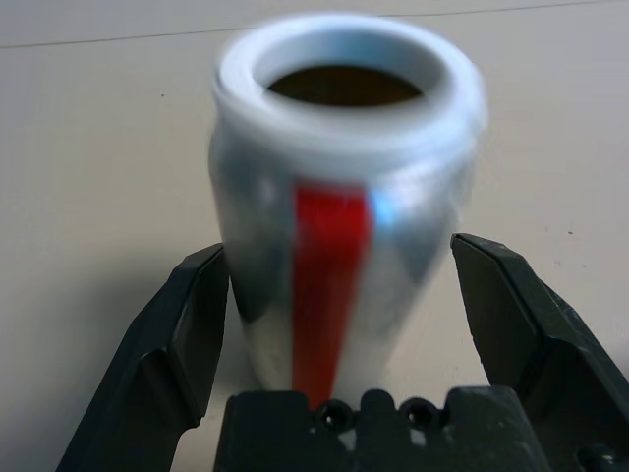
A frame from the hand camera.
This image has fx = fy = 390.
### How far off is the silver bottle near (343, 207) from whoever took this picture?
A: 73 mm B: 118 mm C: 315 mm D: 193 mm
A

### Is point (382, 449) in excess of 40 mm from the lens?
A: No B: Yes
B

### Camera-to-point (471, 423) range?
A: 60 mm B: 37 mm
A

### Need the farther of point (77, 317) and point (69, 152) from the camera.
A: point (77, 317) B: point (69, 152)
B

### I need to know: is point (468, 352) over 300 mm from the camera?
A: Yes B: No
B

